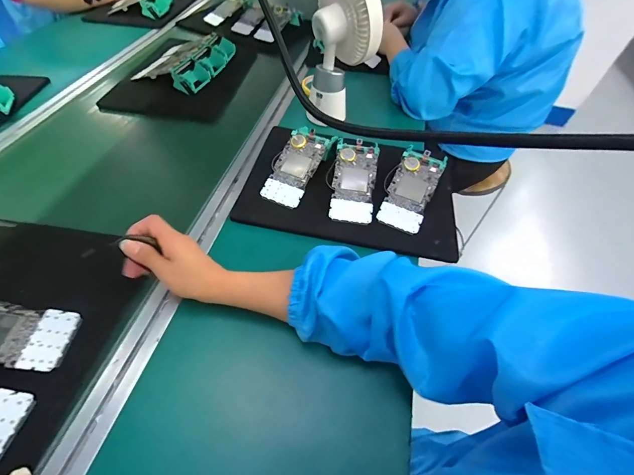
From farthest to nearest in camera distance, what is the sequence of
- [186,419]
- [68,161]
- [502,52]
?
[502,52] → [68,161] → [186,419]

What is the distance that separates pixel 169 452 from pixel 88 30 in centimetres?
112.6

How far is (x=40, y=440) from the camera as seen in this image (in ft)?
0.998

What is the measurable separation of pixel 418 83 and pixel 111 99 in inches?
25.91

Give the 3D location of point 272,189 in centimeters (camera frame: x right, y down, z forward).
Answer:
(-7.3, -7.9, 50.5)

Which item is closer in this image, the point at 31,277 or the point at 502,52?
the point at 31,277

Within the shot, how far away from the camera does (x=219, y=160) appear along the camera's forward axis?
64.0 centimetres

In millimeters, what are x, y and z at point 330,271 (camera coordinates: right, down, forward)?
(15, 38, 350)

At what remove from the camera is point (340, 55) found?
1.880ft

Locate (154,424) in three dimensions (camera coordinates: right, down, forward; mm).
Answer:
(-174, 199, 332)

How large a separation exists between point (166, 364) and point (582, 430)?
0.372 meters

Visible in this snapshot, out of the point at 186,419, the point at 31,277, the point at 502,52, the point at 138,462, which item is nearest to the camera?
the point at 138,462

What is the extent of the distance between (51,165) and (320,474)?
0.646 metres

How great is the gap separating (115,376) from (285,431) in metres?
0.202

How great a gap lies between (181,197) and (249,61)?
0.485 meters

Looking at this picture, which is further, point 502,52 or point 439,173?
point 502,52

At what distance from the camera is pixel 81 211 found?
1.779 feet

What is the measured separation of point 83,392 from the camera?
335mm

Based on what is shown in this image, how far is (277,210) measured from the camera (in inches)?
19.22

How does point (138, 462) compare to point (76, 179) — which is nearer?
point (138, 462)

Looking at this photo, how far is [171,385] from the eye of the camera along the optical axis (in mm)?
355

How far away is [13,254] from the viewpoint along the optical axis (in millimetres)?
419

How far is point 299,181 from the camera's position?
1.664 feet
